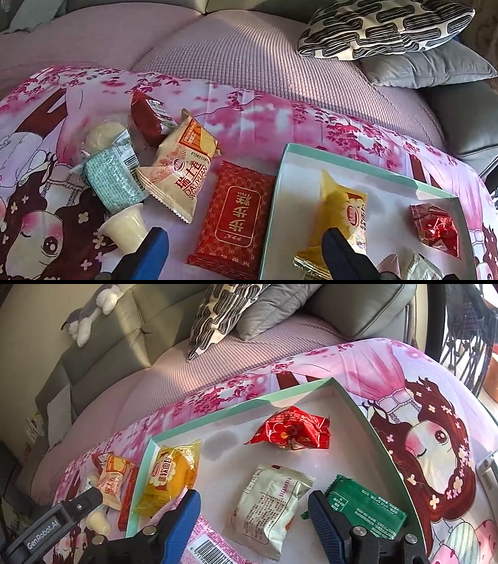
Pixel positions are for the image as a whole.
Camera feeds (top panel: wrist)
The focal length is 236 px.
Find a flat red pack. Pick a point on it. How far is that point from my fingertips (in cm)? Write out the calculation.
Where the fingertips would meet: at (242, 230), depth ≈ 13.1 cm
Flat red pack: at (233, 221), depth ≈ 20.3 cm
Forward = object depth − fingertip depth = 20.3 − 13.1 = 7.2 cm
Right of the fingertips ≈ -0.9 cm
Down from the fingertips ≈ 1.1 cm
Distance = √(forward² + right² + down²) = √(7.2² + (-0.9)² + 1.1²) = 7.3 cm
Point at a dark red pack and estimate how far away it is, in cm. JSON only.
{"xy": [149, 118], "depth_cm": 23.5}
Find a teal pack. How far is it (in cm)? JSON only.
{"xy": [110, 177], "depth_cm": 18.2}
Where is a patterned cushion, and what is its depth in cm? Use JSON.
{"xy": [385, 22], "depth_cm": 34.0}
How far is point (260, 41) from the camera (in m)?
0.459
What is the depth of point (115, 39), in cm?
47.4
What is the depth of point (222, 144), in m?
0.273
